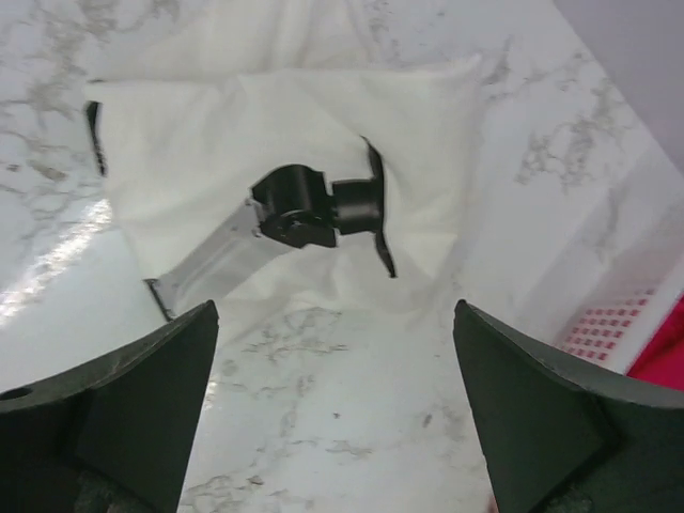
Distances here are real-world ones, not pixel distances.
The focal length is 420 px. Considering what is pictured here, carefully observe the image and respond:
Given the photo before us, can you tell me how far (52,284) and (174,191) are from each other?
0.380 feet

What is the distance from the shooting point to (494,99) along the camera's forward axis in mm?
361

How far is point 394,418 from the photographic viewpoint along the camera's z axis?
0.355 metres

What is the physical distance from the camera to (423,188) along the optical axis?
0.341m

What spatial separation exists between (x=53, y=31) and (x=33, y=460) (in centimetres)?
33.8

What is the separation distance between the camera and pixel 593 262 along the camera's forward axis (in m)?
0.388

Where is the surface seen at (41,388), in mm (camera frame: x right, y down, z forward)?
(-57, 25, 79)

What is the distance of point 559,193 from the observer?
37.8 cm

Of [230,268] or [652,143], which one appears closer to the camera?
[230,268]

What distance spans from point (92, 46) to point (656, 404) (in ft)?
1.213

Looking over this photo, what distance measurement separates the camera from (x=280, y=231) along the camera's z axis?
0.931 ft

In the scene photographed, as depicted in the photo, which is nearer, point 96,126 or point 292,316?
point 96,126

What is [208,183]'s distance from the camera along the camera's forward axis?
0.287 meters

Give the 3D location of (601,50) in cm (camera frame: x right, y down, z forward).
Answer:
(23.4, -18.6, 37.1)

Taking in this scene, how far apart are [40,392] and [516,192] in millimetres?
371

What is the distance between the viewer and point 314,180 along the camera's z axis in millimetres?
298

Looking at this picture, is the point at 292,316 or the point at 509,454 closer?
the point at 509,454

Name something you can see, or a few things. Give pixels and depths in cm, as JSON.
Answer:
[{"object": "white t-shirt", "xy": [300, 119], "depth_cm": 31.3}, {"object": "red t-shirt", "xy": [668, 358], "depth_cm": 36.0}]
